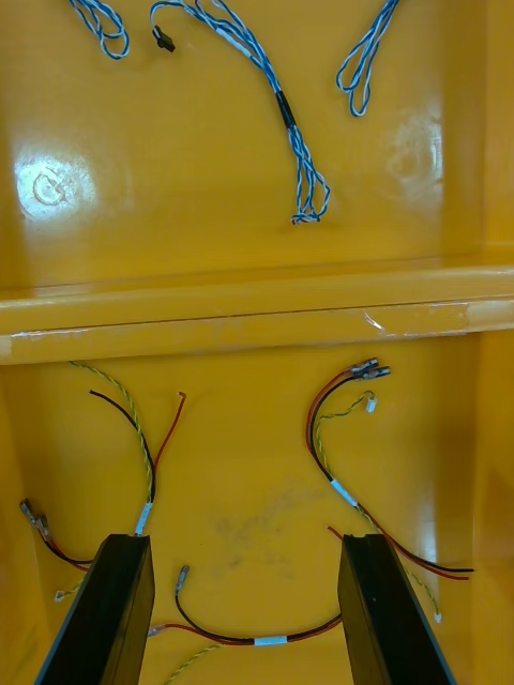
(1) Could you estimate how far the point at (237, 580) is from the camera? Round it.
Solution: Looks like 29cm.
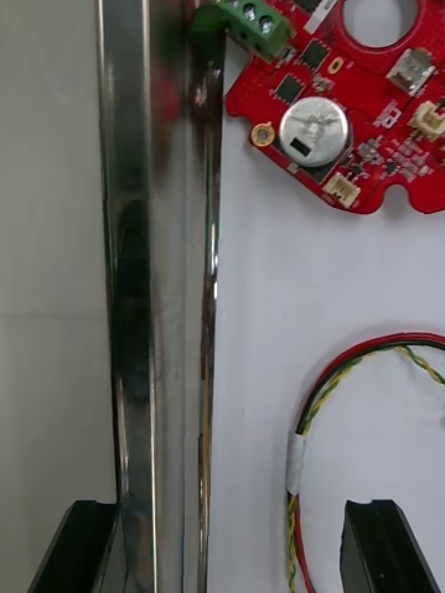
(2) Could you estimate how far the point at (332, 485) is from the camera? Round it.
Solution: Looks like 17cm.
